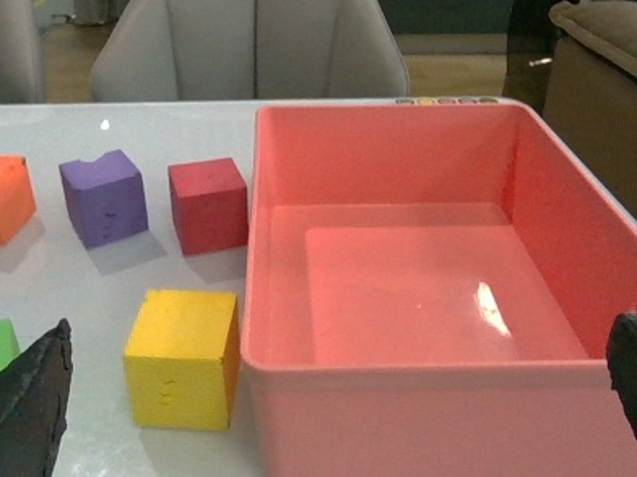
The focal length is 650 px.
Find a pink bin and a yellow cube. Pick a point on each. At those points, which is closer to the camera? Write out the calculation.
Pink bin: at (455, 411), depth ≈ 32.8 cm
Yellow cube: at (181, 356), depth ≈ 37.7 cm
Comparison: 32.8 < 37.7
Closer to the camera: pink bin
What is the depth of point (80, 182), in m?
0.561
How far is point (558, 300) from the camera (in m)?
0.504
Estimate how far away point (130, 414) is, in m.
0.422
